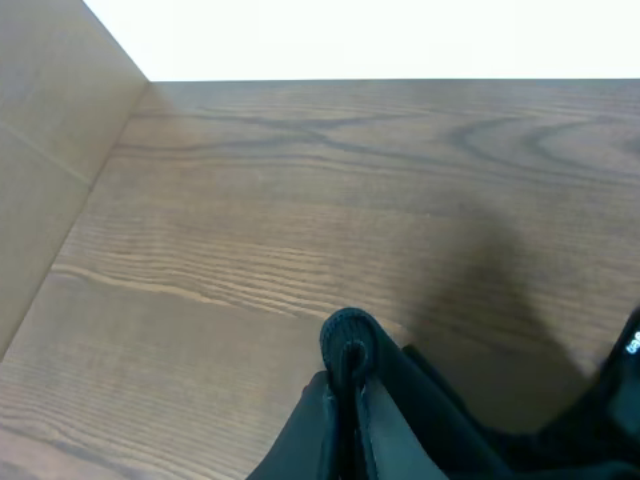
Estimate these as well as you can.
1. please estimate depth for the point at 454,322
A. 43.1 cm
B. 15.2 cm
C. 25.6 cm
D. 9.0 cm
A.
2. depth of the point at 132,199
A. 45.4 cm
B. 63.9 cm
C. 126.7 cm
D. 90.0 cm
B.
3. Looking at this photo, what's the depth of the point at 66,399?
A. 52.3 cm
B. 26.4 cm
A.
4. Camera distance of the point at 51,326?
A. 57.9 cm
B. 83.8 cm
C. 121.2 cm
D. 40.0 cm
A.
